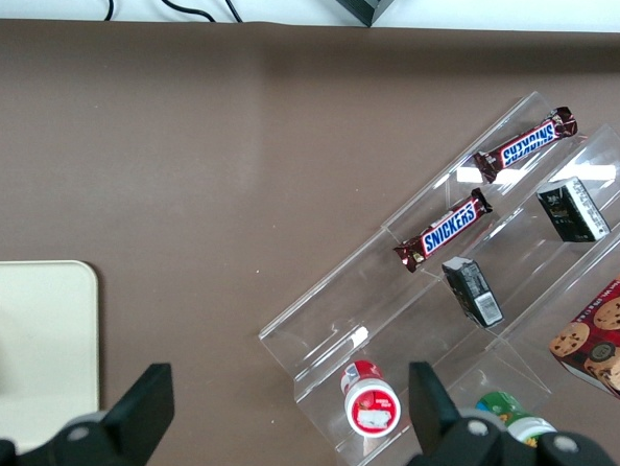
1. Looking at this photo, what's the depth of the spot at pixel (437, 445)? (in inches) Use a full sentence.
The estimated depth of the spot at pixel (437, 445) from the camera is 4.0 in.
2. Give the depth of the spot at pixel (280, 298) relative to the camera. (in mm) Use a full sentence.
The spot at pixel (280, 298) is at a depth of 602 mm.
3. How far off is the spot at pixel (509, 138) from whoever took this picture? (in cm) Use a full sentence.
The spot at pixel (509, 138) lies at roughly 59.5 cm from the camera.
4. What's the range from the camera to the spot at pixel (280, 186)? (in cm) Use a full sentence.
The distance between the lens and the spot at pixel (280, 186) is 60.0 cm.
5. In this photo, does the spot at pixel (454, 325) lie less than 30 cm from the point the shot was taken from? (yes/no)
no
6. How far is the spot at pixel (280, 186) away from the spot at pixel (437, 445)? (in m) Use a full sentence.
A straight line from the spot at pixel (280, 186) to the spot at pixel (437, 445) would be 0.517 m long.
